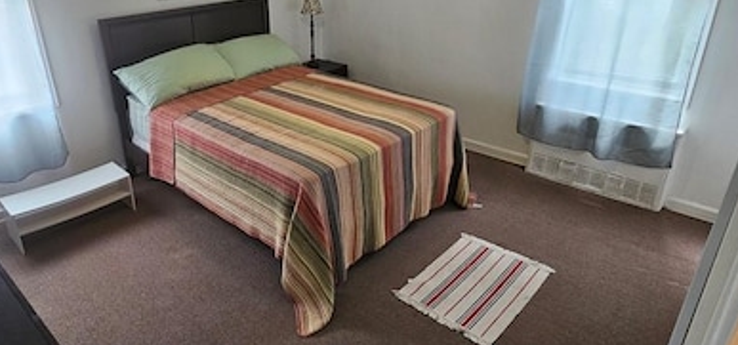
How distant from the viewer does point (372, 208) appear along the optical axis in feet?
8.04

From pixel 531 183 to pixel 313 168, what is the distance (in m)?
1.84

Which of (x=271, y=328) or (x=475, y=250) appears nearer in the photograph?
(x=271, y=328)

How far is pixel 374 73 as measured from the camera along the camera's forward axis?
4.22 meters

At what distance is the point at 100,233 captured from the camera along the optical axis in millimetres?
2670

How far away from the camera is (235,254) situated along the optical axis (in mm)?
2574

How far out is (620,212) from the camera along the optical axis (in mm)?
3166

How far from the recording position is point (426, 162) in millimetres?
2715

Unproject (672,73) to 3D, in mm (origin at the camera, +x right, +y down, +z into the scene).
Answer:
(1589, -544, 2864)

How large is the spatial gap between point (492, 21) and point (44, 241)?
3.16 meters

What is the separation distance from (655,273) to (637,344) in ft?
1.86

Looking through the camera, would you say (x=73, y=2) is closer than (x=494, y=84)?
Yes

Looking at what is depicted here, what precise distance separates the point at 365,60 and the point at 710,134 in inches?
94.1

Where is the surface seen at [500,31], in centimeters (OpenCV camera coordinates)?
(86, -97, 341)

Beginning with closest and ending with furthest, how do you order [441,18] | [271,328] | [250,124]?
1. [271,328]
2. [250,124]
3. [441,18]

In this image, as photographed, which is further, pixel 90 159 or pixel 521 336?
pixel 90 159

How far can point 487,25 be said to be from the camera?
11.3 ft

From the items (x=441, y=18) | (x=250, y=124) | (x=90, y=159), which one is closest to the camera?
(x=250, y=124)

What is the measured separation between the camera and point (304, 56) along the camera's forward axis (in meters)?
4.39

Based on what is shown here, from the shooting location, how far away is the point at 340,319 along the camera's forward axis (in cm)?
222

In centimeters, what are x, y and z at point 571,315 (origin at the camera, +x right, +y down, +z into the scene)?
(86, 62, 234)

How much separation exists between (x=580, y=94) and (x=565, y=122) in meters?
0.20

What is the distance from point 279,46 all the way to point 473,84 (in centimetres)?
147
